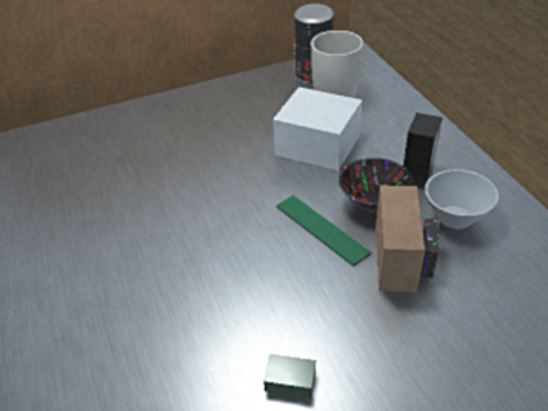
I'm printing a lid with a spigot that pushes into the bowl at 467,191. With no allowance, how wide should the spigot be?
9 centimeters

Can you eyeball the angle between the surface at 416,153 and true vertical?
0 deg

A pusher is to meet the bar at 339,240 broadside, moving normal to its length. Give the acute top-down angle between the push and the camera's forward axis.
50 deg

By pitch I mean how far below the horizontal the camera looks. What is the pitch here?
42 deg

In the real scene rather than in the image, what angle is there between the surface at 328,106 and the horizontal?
0 deg

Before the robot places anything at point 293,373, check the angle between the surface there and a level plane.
0 deg

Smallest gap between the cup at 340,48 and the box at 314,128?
3 centimeters

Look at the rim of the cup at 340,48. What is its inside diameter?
8 centimeters

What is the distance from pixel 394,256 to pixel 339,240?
12 centimeters

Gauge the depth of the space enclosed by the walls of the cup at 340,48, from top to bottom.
11 centimeters

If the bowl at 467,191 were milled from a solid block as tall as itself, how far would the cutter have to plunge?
4 centimeters

